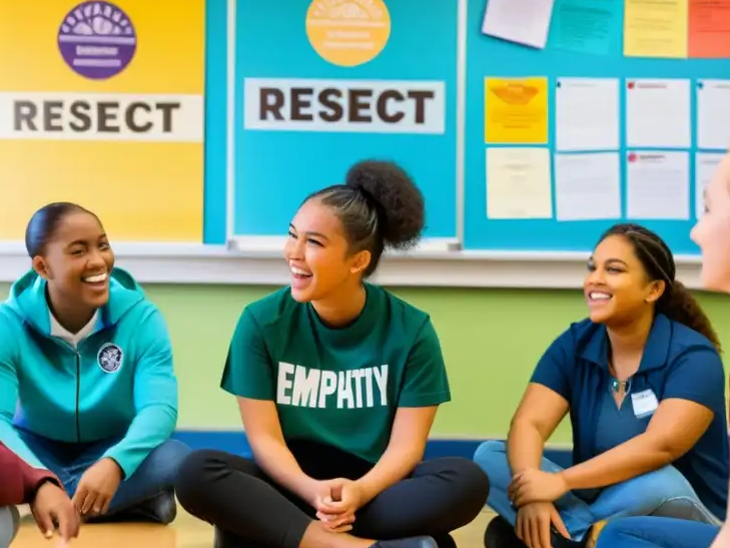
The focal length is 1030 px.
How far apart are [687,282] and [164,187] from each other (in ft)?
5.11

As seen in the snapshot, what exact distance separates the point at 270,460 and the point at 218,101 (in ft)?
4.60

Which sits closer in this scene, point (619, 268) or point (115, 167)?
point (619, 268)

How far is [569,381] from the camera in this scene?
2.30 meters

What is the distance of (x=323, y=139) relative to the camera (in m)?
3.05

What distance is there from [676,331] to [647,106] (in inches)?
40.6

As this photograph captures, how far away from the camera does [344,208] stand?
212 cm

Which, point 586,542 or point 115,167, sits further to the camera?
point 115,167

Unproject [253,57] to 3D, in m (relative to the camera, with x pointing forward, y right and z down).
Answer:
(3.06, -0.33, -0.63)

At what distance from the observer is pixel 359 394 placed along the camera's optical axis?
6.86 ft

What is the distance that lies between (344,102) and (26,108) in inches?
37.7

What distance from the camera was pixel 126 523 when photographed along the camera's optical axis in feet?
7.96

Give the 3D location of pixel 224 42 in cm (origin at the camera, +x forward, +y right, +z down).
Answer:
(307, -41, -68)

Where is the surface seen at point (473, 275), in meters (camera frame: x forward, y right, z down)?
(3.02, 0.32, 0.00)

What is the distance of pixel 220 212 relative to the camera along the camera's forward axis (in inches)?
121

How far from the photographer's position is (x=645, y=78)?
3039 mm

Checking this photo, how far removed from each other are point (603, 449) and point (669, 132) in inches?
47.1

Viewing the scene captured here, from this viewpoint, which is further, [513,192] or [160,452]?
[513,192]

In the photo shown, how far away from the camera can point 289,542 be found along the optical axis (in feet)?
6.28

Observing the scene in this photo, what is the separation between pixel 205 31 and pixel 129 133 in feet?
1.24

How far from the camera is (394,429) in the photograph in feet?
6.84
